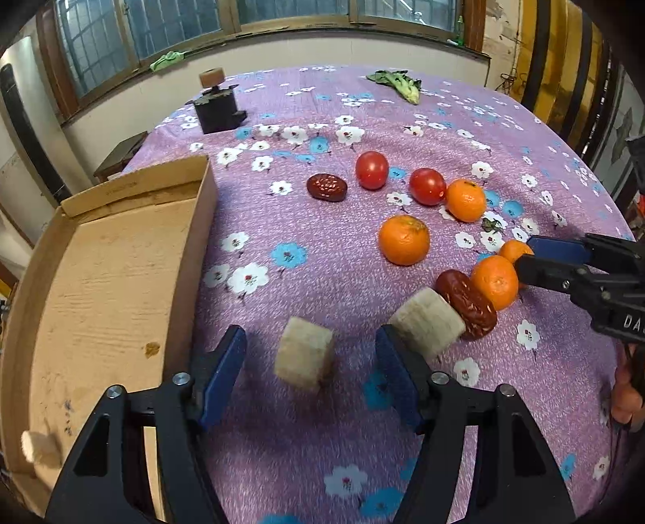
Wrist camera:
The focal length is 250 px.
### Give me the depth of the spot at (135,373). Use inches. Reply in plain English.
The spot at (135,373) has a depth from the camera of 4.4 inches.

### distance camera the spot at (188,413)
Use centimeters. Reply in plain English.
Measured from the camera, the spot at (188,413) is 6.1 centimeters away.

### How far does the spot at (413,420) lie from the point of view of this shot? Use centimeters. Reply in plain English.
The depth of the spot at (413,420) is 6.3 centimeters.

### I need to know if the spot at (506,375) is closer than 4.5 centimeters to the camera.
No.

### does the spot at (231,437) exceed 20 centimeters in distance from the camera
No.

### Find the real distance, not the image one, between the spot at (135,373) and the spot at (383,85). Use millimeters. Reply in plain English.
The real-world distance between the spot at (135,373) and the spot at (383,85) is approximately 562 millimeters.

